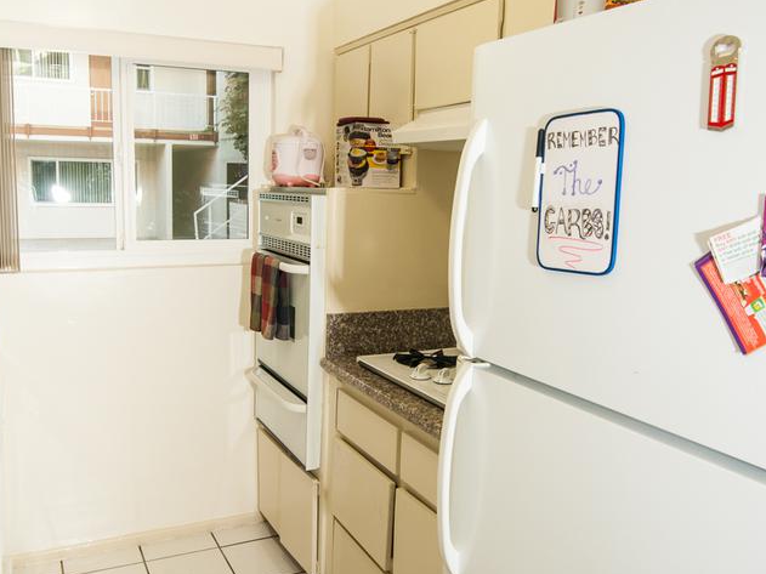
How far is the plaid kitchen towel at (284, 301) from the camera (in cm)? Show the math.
Edges: (284, 270), (284, 341)
Physical size ≈ 26.5 cm
Size in pixels = 341 − 270 = 71 px
Focal length ≈ 670 px
Depth = focal length × physical size / size in pixels = 670 × 26.5 / 71 = 250.1 cm
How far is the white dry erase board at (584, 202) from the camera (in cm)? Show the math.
Edges: (583, 110), (571, 274)
Physical size ≈ 23.8 cm
Size in pixels = √((583 − 571)² + (274 − 110)²) = 164 px
Depth = focal length × physical size / size in pixels = 670 × 23.8 / 164 = 97.2 cm
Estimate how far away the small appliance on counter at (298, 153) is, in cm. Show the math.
Edges: (295, 126), (295, 187)
Physical size ≈ 24.1 cm
Size in pixels = 187 − 126 = 61 px
Depth = focal length × physical size / size in pixels = 670 × 24.1 / 61 = 264.7 cm
